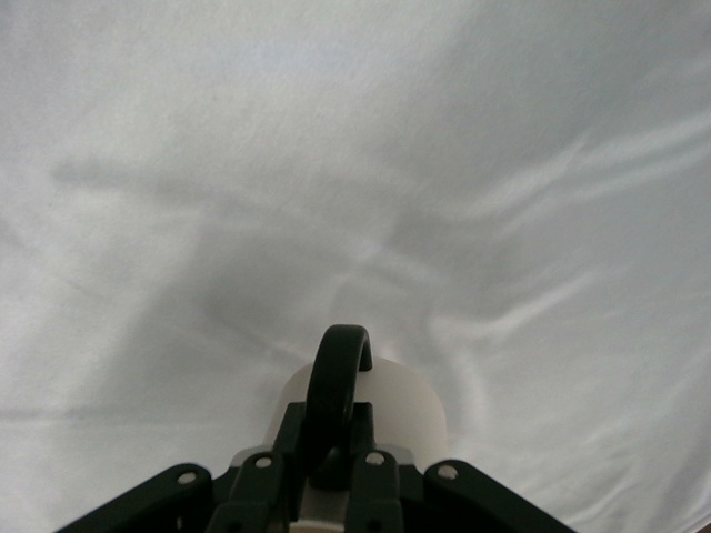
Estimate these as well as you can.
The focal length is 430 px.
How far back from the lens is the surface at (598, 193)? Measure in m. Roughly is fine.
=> 0.25 m
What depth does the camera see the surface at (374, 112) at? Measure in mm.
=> 224 mm
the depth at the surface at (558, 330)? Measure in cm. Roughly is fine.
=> 29 cm
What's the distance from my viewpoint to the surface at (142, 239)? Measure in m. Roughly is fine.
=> 0.25 m
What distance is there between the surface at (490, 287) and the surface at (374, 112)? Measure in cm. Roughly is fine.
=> 13 cm
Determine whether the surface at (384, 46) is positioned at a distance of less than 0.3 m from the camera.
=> yep
